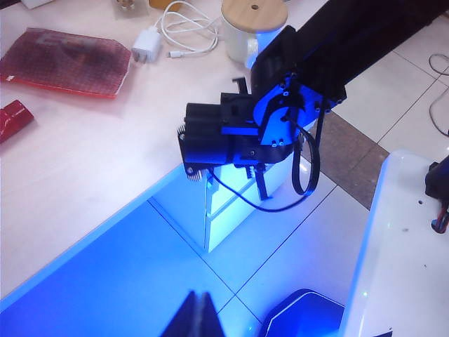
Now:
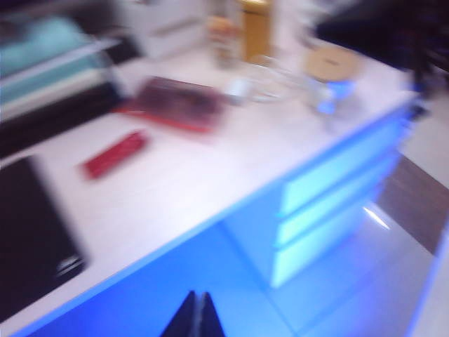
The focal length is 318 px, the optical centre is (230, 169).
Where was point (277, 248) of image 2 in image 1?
[209, 216]
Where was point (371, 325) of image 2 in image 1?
[304, 271]
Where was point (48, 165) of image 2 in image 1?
out of view
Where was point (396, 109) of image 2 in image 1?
hidden
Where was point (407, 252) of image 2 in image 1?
[331, 198]
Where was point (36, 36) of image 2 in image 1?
out of view
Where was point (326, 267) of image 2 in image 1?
[260, 223]
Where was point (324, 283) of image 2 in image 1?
[259, 239]
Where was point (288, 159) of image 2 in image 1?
hidden
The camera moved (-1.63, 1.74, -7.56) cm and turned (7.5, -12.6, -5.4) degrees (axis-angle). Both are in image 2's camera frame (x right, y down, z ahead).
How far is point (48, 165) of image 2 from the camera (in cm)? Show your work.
In image 1: out of view, so can't triangulate
Depth ≈ 57.2 cm
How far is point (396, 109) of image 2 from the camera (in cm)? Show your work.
In image 1: hidden, so can't triangulate
Depth ≈ 63.3 cm
